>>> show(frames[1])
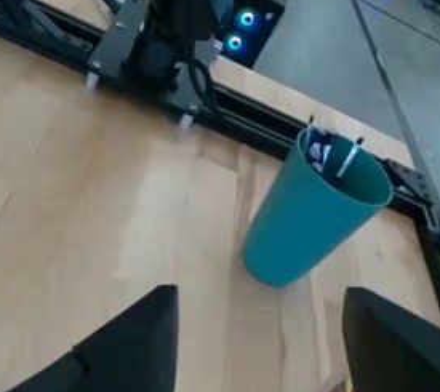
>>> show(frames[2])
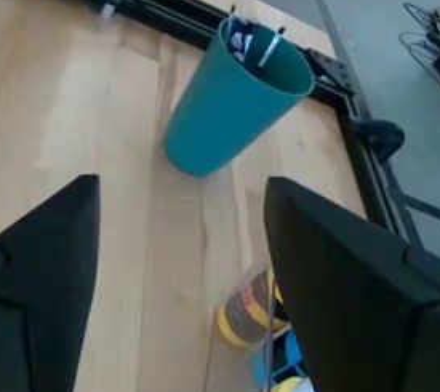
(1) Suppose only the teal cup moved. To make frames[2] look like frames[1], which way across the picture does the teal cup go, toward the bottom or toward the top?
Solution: toward the bottom
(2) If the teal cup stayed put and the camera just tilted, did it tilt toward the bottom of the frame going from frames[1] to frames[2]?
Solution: yes
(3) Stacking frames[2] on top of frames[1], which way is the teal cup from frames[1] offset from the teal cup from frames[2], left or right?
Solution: right
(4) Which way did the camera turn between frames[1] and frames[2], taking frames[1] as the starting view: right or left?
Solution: right
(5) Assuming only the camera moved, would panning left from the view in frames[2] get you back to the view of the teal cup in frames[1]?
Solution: yes
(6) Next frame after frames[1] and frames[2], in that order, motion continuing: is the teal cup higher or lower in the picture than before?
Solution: higher
